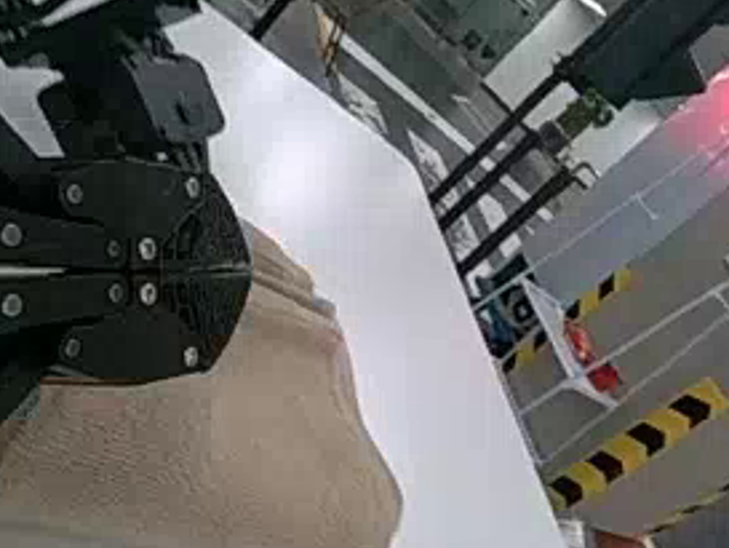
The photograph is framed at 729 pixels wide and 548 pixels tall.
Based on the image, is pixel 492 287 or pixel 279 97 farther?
pixel 492 287

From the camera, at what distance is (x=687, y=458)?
6.887 feet

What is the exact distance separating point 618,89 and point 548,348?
1128 millimetres

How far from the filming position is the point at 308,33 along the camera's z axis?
175.53 inches

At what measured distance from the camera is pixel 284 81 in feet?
2.627

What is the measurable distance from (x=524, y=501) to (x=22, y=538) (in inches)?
14.83

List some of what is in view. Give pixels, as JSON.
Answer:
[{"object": "towel", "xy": [230, 458]}]

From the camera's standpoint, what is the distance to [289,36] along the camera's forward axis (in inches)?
160.32

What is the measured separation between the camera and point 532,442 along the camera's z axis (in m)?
2.315

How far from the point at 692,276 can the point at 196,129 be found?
2.233m

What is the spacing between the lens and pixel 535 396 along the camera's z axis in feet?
8.028

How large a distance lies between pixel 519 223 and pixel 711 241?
0.755m

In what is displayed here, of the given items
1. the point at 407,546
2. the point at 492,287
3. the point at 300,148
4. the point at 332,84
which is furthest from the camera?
the point at 332,84

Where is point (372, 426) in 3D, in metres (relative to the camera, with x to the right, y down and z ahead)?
(0.007, 0.112, 0.432)

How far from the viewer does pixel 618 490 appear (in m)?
2.173

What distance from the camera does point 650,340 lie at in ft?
6.913

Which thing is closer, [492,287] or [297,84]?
[297,84]

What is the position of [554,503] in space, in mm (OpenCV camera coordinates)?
(739, 897, 2185)
